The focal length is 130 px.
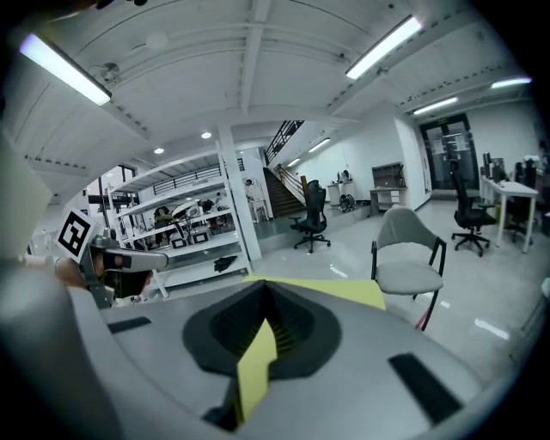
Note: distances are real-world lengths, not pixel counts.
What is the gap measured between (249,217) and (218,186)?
74.1cm

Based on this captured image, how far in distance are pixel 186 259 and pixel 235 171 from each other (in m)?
1.91

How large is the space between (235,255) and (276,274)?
821mm

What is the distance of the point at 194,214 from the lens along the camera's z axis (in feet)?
5.47

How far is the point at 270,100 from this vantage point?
6.289 feet

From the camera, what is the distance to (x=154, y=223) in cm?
186.1

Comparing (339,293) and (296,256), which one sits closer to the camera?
(339,293)

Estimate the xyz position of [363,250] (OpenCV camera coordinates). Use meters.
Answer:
(1.490, 0.471, 1.707)

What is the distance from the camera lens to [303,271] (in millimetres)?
1652

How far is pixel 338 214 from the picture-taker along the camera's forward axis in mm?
3045

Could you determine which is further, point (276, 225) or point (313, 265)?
point (276, 225)

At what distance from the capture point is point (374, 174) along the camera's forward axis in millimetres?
2865

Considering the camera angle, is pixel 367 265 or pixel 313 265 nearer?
pixel 367 265

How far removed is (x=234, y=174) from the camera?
209.6 cm

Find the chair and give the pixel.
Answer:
(407,257)

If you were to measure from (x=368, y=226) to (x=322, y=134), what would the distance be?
350.2cm

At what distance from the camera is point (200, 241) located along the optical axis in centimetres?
184.7

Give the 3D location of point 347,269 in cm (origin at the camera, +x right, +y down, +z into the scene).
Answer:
(102.9, 62.8, 143.4)
